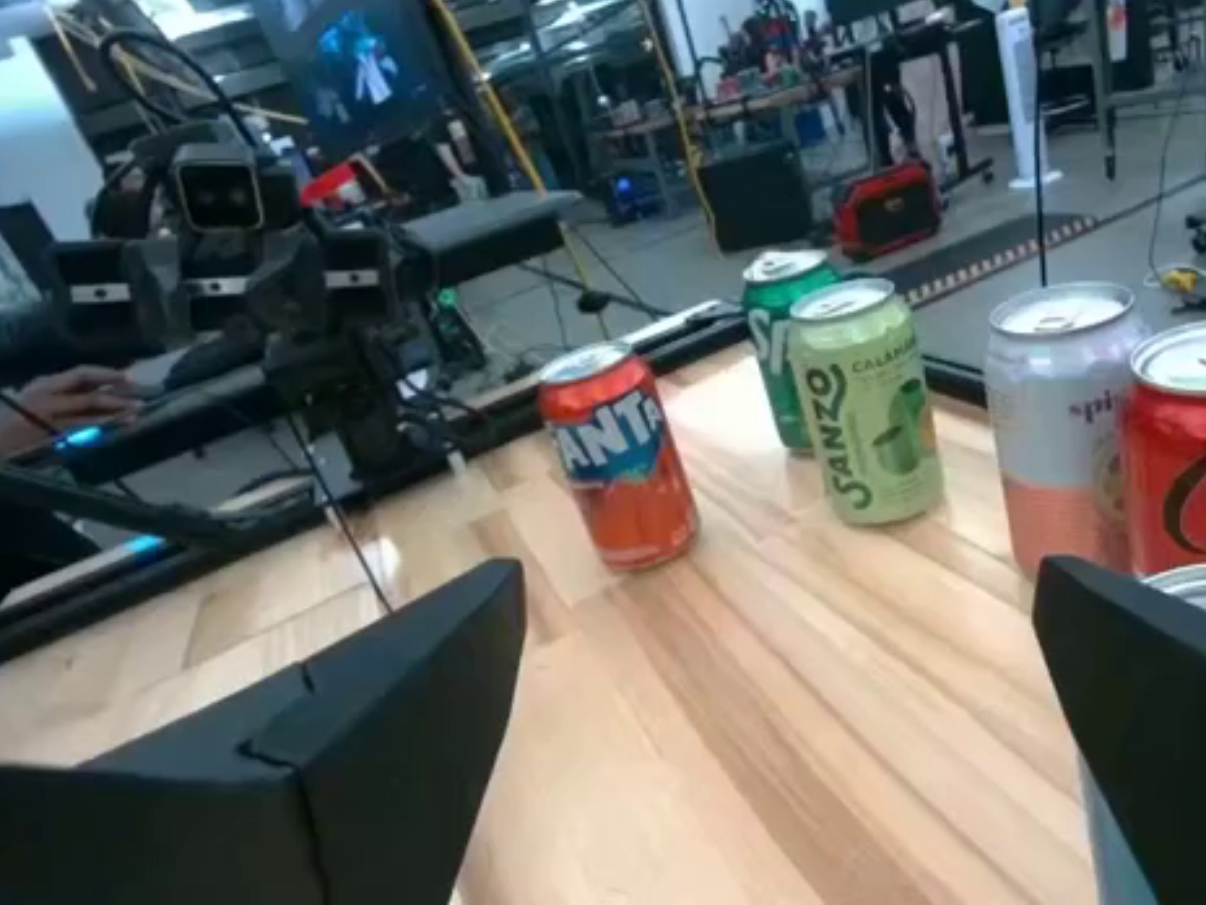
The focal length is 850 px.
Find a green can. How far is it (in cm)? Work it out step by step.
Position in the image: (853, 344)
Edges: (838, 284), (895, 522)
Apparent size = √((895 - 838)² + (522 - 284)²) = 245 px
Real size ≈ 12.8 cm
Depth = focal length × real size / apparent size = 850 × 12.8 / 245 = 44.4 cm
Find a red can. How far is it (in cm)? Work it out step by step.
Position in the image: (599, 396)
Edges: (581, 349), (654, 563)
Apparent size = √((654 - 581)² + (563 - 349)²) = 226 px
Real size ≈ 12.6 cm
Depth = focal length × real size / apparent size = 850 × 12.6 / 226 = 47.4 cm
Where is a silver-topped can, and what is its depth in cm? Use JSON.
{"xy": [1066, 331], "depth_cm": 31.6}
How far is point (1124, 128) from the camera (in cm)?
460.4
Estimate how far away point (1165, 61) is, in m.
4.76
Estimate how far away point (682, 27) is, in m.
4.80
